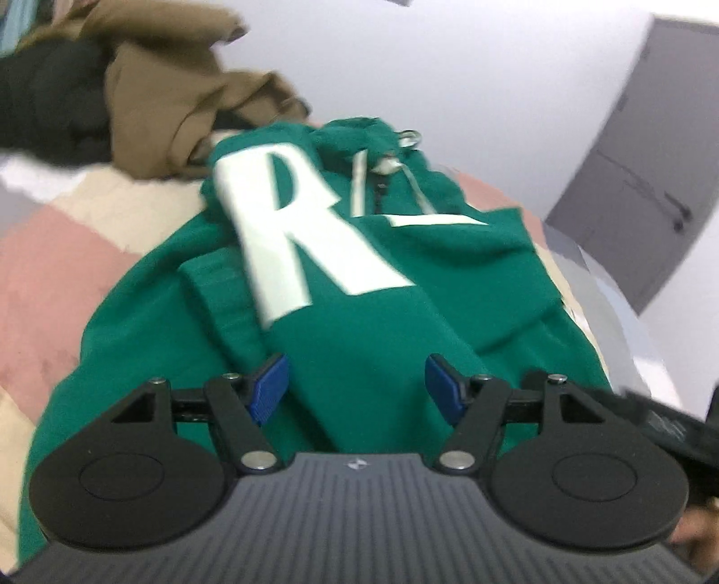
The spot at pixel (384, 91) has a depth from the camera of 1.4 meters.
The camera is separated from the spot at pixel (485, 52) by 1.3 meters.
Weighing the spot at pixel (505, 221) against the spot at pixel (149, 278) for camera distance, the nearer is the spot at pixel (149, 278).
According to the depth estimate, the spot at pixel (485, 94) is 1.4 meters from the camera.
